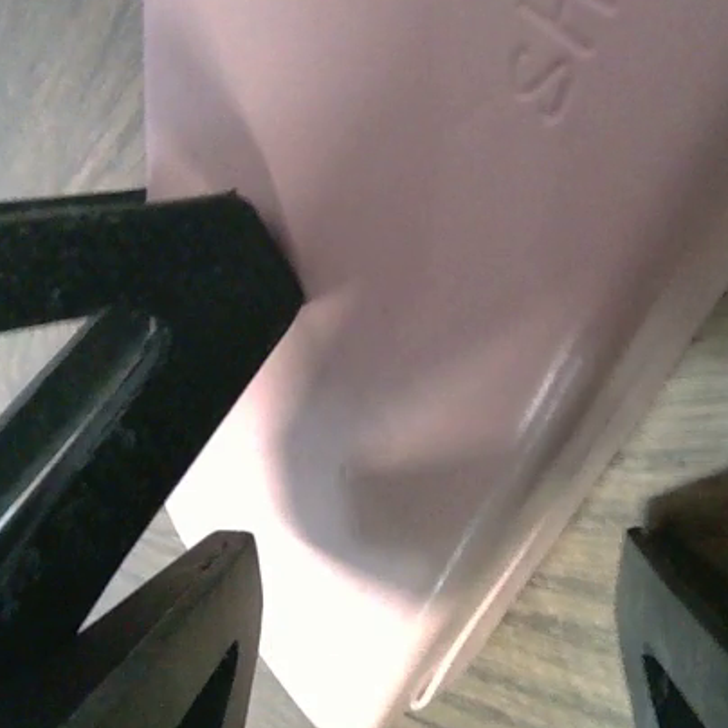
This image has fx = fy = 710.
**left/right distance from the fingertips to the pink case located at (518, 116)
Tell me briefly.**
About 0.2 inches to the right, I think.

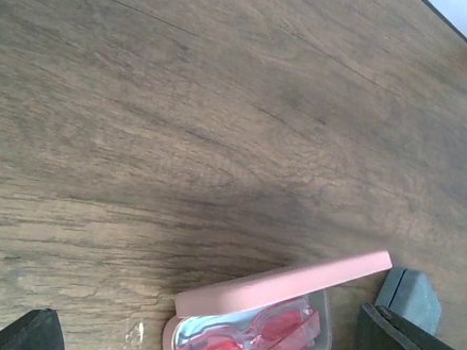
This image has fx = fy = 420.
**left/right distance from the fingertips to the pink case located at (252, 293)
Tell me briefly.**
About 0.9 inches to the right, I think.

